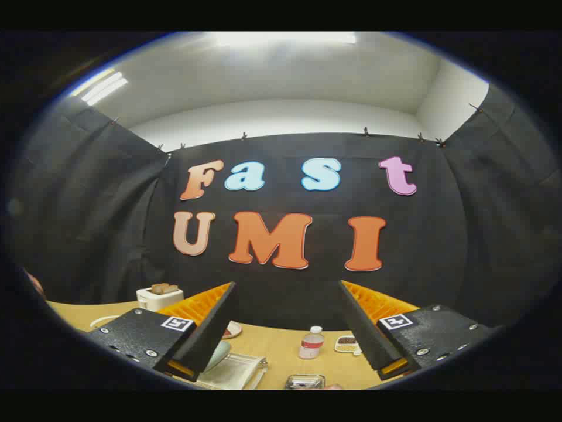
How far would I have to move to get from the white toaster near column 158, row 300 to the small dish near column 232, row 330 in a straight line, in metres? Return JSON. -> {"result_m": 0.299}
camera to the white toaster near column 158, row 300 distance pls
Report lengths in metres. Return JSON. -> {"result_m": 0.520}
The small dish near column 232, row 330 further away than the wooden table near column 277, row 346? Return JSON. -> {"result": true}
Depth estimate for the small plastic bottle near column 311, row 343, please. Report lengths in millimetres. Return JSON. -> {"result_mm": 368}
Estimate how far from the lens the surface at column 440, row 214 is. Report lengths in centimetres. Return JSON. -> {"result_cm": 60.5}
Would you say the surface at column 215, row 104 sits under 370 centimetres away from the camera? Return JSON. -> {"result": true}
